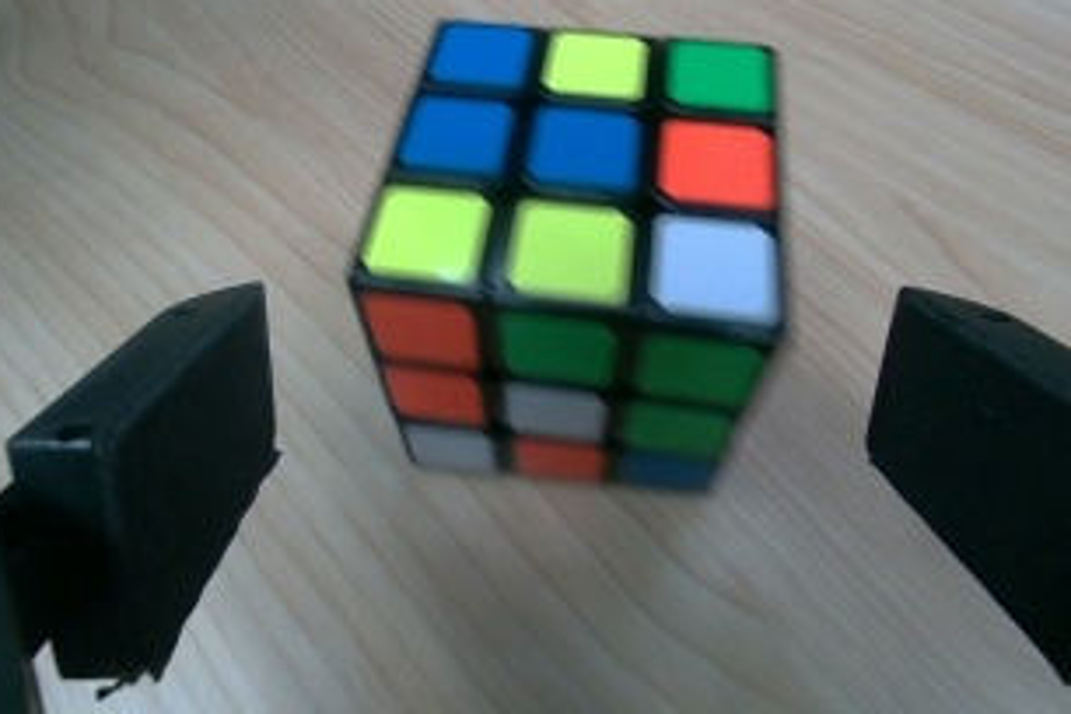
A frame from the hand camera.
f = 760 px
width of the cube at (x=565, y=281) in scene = 53 mm
